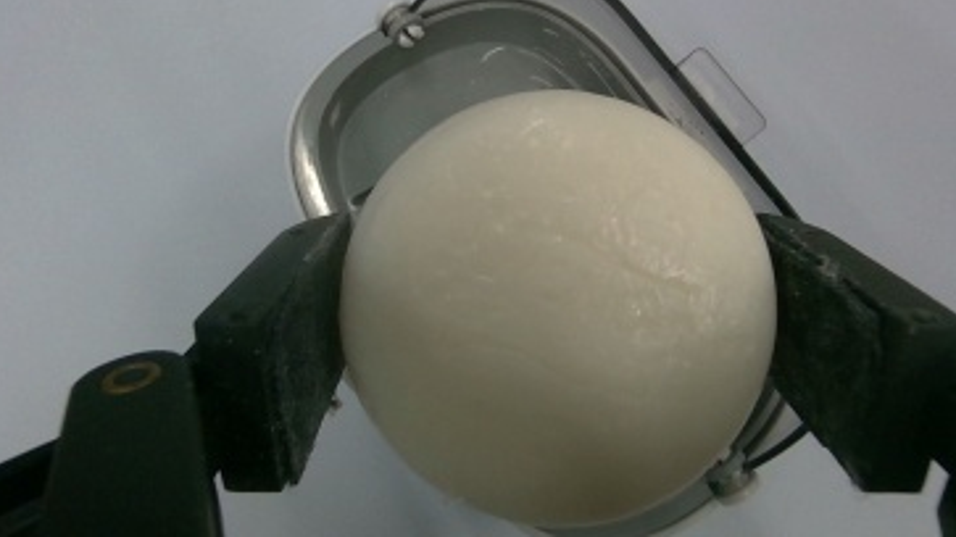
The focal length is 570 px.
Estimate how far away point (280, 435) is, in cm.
6.8
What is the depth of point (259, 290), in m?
0.071
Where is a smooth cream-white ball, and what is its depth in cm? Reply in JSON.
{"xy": [557, 301], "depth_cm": 7.3}
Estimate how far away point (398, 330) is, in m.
0.077
